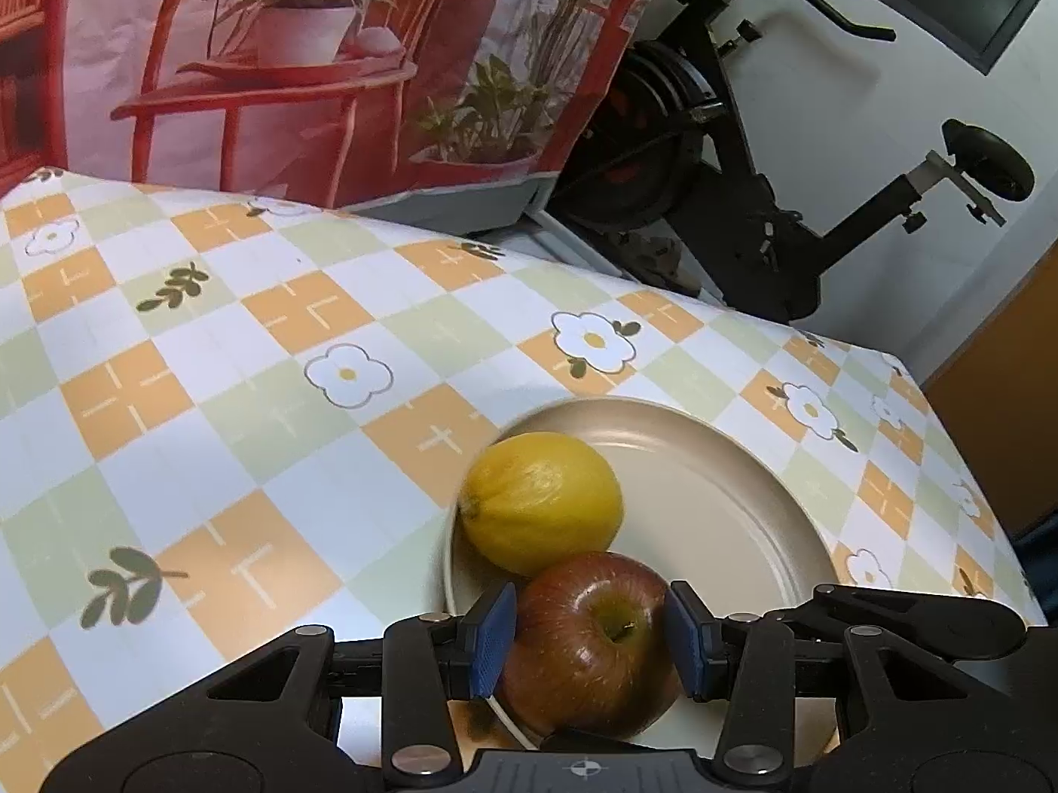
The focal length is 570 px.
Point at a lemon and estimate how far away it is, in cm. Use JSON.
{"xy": [542, 502], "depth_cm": 18.8}
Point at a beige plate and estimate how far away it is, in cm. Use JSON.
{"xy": [720, 510], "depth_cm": 29.1}
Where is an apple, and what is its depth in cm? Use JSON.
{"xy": [584, 679], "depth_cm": 14.2}
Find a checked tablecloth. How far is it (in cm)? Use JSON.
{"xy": [298, 404], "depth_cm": 23.3}
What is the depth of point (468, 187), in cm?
100.0
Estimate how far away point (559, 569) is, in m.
0.162
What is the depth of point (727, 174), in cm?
108.1
